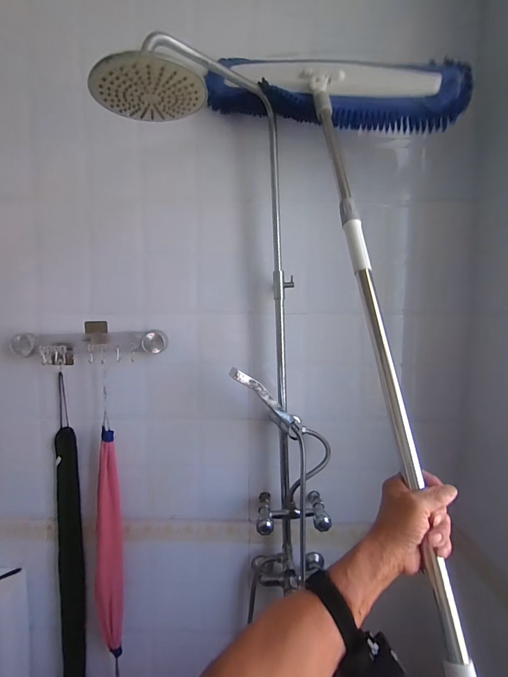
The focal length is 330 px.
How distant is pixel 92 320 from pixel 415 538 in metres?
0.871

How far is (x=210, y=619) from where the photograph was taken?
0.964m

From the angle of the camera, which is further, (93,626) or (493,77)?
(93,626)

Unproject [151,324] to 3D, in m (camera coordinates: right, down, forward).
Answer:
(-0.287, -0.039, 0.931)

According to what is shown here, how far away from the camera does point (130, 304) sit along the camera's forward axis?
3.009 ft

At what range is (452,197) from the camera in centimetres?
92.4

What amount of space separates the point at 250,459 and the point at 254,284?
1.608 ft

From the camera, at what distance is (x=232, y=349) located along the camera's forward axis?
3.105 ft

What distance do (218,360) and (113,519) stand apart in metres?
0.513

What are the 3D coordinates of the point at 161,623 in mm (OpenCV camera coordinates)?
(-267, 823, 963)

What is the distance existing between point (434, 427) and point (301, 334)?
486 millimetres

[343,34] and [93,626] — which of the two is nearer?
[343,34]

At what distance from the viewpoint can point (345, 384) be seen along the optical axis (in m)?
0.921

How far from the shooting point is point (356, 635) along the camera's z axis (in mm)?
336

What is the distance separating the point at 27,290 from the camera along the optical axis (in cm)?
92.3

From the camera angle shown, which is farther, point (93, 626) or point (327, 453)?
point (93, 626)

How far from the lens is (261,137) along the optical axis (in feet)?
2.817

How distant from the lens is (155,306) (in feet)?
3.042

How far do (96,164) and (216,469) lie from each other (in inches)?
35.01

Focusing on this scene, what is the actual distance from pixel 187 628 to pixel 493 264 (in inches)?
50.38

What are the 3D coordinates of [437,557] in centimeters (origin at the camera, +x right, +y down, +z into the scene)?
(21.5, 25.6, 39.1)
